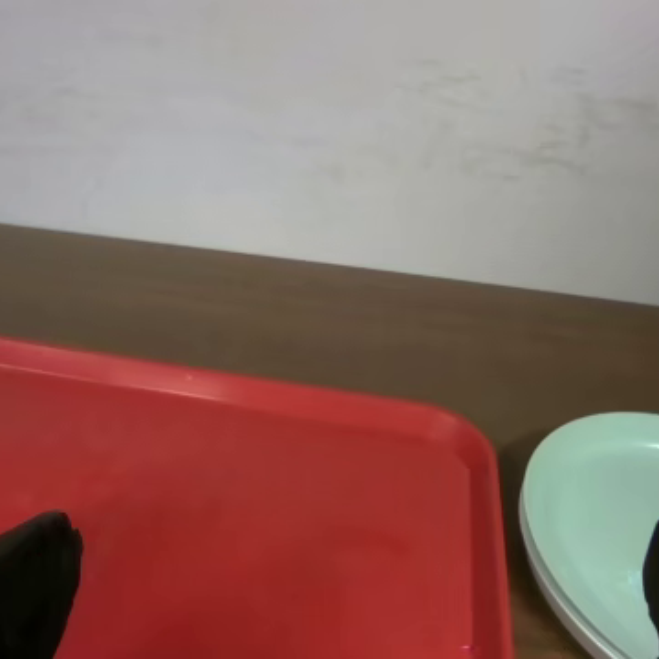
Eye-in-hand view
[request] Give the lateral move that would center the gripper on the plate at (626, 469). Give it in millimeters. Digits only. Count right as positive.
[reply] 161
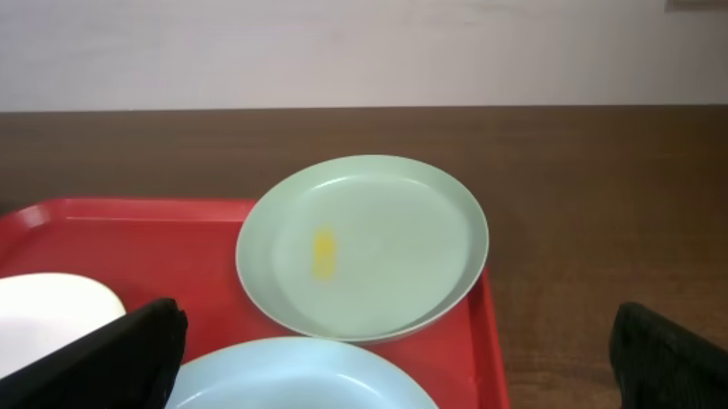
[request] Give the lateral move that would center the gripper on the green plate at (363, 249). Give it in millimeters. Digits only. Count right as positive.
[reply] -26
